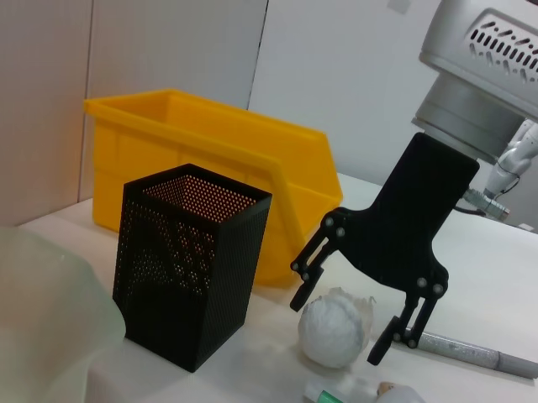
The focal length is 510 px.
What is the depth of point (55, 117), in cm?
46.5
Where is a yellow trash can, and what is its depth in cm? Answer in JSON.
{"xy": [150, 133], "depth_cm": 43.0}
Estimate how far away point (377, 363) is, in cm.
35.5
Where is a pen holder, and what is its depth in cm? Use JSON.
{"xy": [193, 224], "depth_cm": 30.1}
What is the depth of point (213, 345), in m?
0.350
